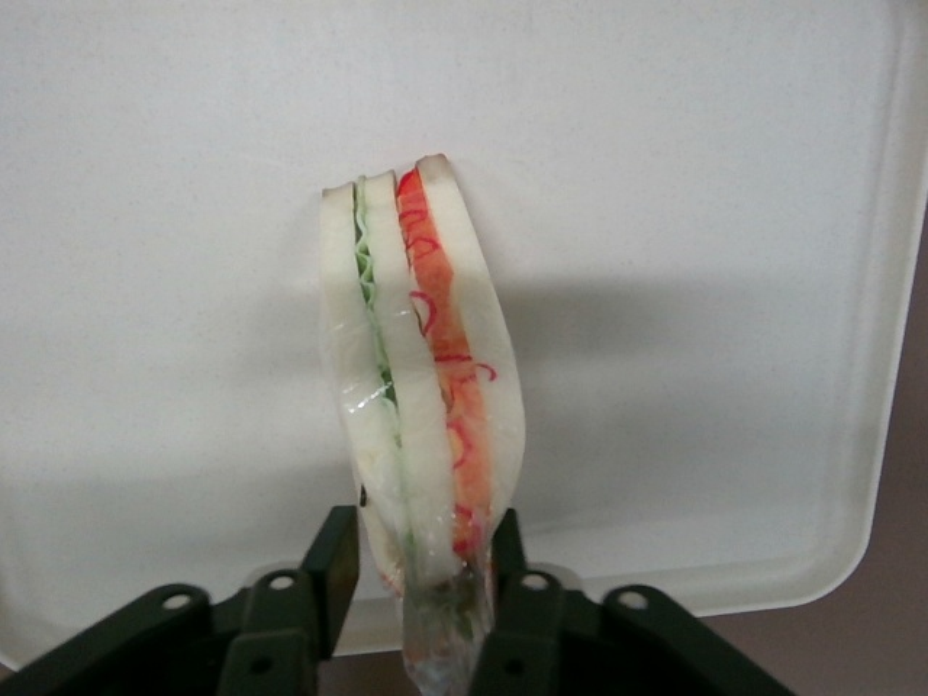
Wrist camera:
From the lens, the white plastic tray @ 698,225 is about 21 cm away.
